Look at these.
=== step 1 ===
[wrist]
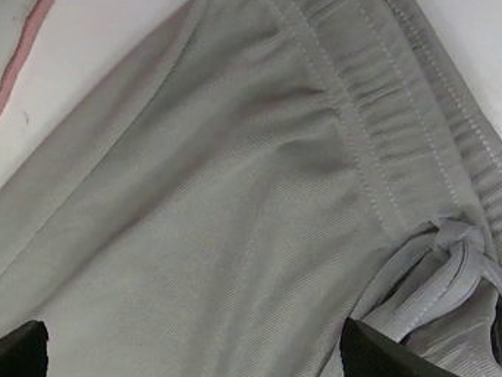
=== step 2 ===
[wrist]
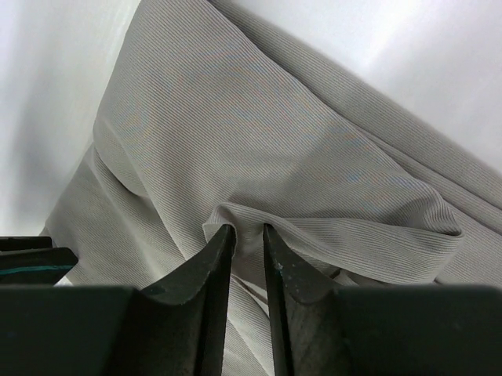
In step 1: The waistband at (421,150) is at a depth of 211 millimetres.
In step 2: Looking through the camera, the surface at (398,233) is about 135 millimetres away.
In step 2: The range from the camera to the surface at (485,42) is 133 millimetres.
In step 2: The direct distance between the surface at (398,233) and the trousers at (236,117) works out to 91 millimetres.
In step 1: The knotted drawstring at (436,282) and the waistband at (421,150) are 47 millimetres apart.
